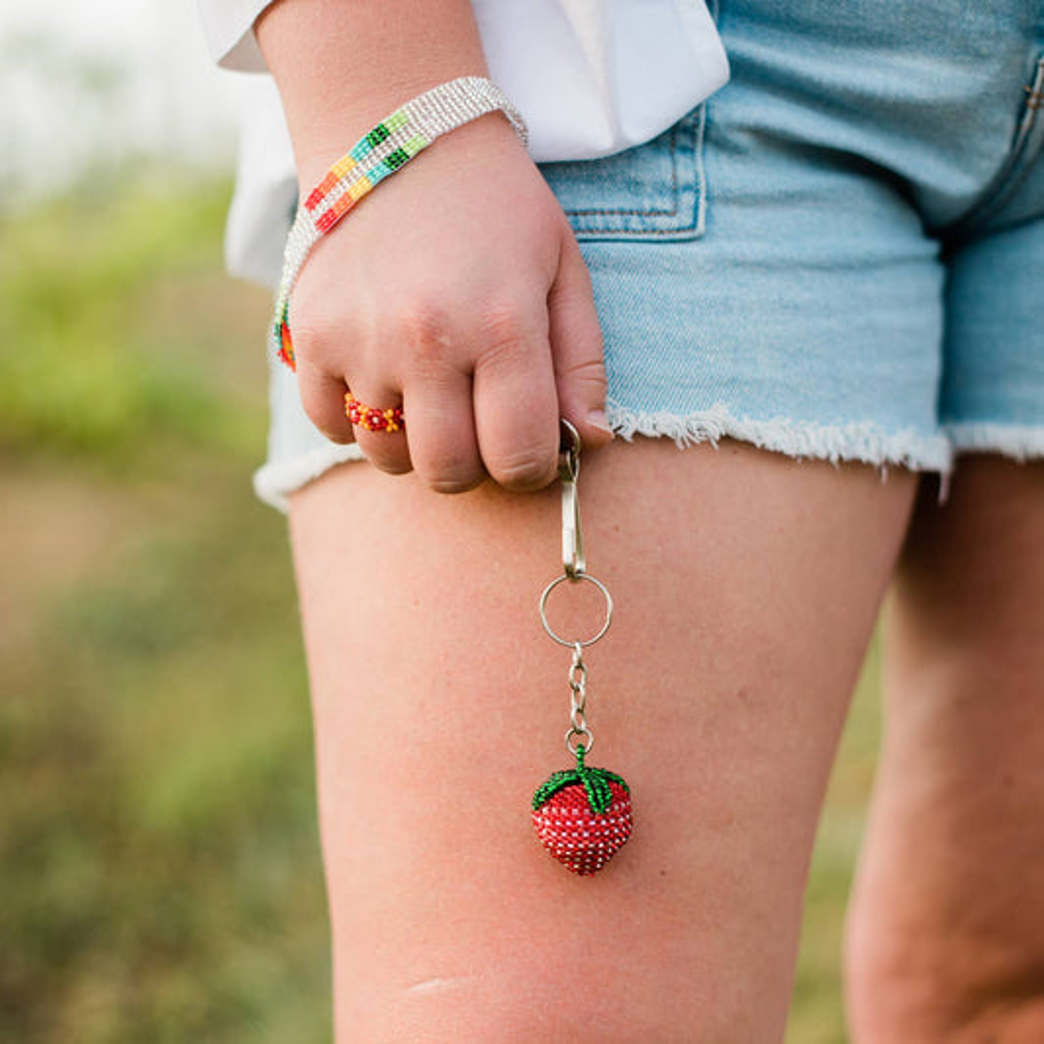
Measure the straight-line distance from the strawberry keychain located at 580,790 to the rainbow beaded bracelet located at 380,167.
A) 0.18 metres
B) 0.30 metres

A

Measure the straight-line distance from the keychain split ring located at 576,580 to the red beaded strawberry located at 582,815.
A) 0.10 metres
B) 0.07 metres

B

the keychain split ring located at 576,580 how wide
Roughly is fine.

0.02 metres

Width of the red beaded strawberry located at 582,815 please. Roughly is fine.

0.03 metres

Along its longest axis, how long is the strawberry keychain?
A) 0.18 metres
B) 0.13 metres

B

